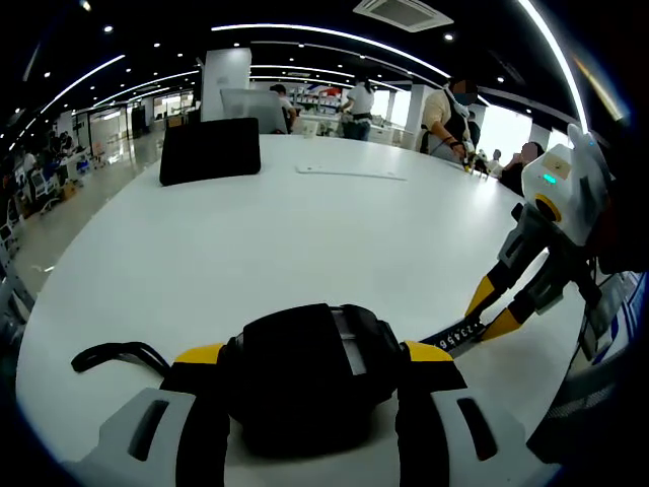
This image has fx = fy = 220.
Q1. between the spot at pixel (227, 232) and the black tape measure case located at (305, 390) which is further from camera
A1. The spot at pixel (227, 232)

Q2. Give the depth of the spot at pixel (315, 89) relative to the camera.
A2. 192.8 inches

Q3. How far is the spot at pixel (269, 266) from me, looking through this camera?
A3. 8.6 inches

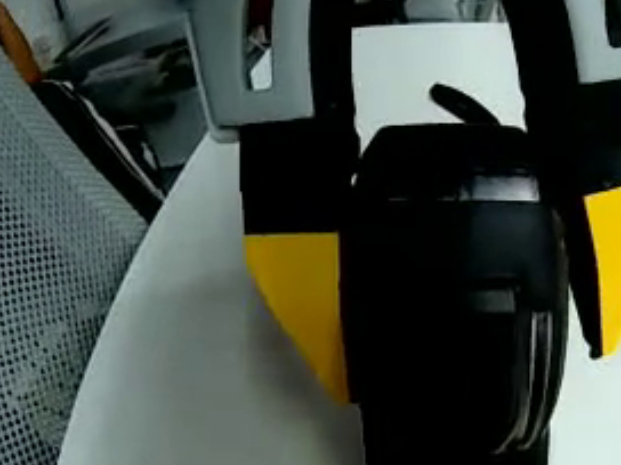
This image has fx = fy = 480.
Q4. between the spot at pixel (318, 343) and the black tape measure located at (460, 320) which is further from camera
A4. The spot at pixel (318, 343)

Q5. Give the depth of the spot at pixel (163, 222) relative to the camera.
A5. 9.8 inches

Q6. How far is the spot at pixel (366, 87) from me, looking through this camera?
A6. 14.7 inches

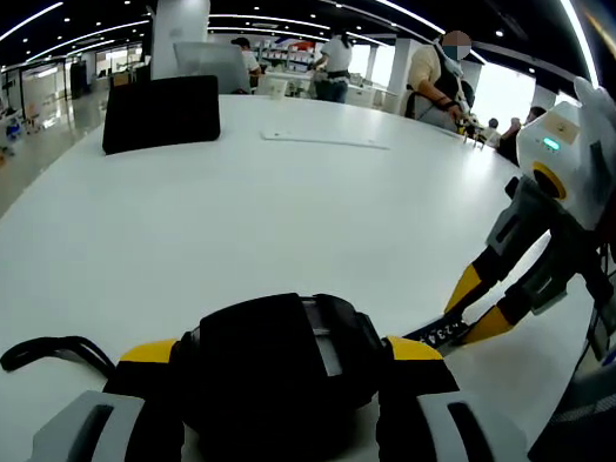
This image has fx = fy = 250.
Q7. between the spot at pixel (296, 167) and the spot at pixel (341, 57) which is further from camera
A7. The spot at pixel (341, 57)

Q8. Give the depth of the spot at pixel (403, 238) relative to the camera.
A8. 10.8 inches

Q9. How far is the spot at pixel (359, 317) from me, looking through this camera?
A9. 3.4 inches

